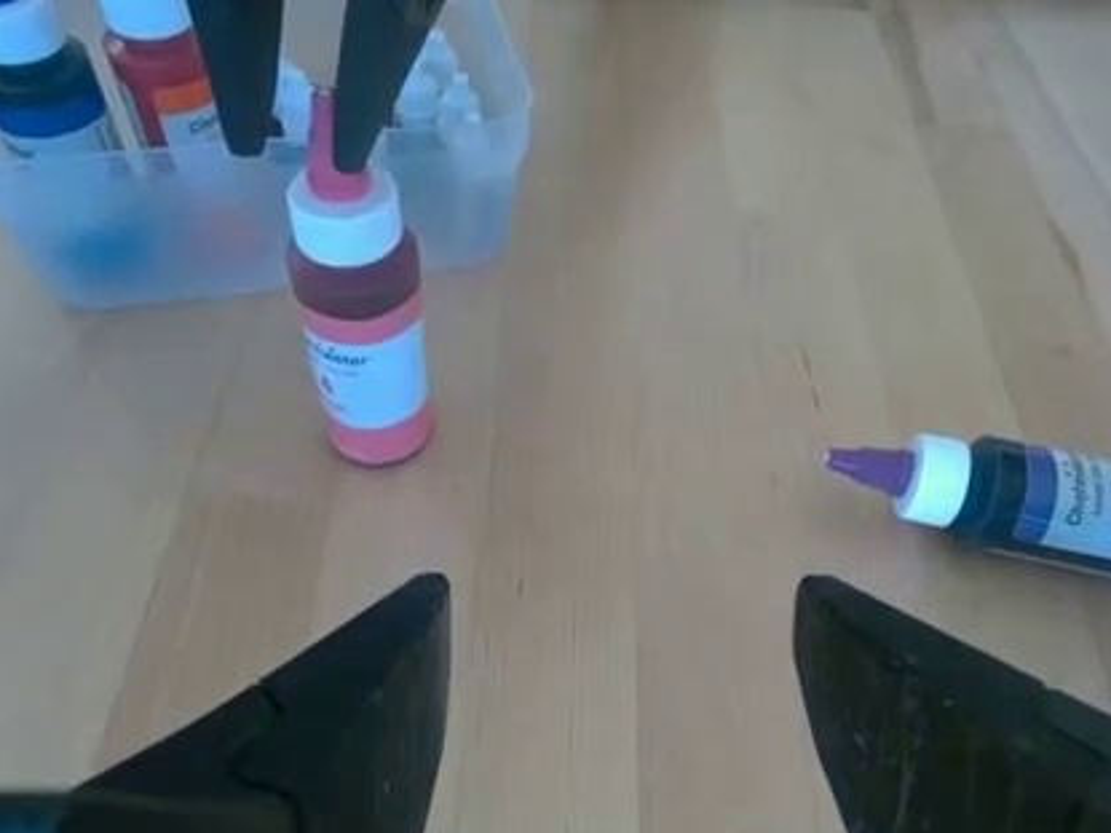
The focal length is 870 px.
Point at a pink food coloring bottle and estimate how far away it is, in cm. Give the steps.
Position in the image: (354, 269)
Endpoints: (293, 290), (418, 262)
Size in the image = sqrt((418 - 293)^2 + (290 - 262)^2) = 128 px
Real size ≈ 3.4 cm
Depth = focal length * real size / size in the image = 870 * 3.4 / 128 = 23.1 cm
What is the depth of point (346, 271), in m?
0.219
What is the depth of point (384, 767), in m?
0.078
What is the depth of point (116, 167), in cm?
26.2
